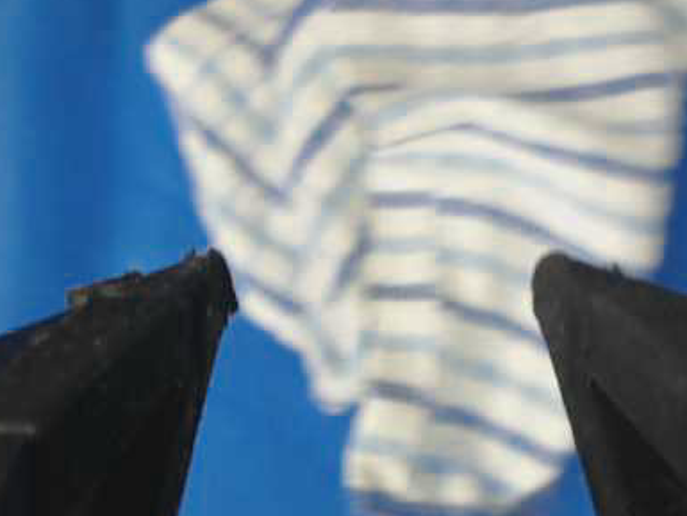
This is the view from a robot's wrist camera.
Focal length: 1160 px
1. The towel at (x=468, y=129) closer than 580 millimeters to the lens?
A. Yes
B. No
A
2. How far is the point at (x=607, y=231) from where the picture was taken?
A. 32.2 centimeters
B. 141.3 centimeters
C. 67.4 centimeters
A
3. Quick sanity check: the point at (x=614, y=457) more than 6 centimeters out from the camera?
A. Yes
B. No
A
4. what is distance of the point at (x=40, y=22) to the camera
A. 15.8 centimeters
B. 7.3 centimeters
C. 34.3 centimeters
C
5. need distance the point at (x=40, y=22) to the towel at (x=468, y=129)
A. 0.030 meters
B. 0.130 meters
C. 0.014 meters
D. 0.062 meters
B
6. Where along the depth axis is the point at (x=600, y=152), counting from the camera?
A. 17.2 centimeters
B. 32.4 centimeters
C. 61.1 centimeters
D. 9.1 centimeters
B
